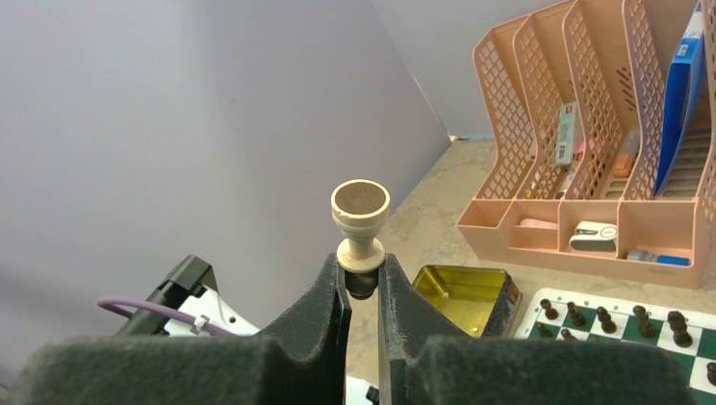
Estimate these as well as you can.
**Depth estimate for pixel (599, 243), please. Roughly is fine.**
56 cm

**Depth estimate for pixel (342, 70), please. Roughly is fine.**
96 cm

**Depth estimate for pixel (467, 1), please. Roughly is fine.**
80 cm

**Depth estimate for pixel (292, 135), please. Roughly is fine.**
91 cm

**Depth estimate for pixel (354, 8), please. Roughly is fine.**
96 cm

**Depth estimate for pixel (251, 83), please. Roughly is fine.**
85 cm

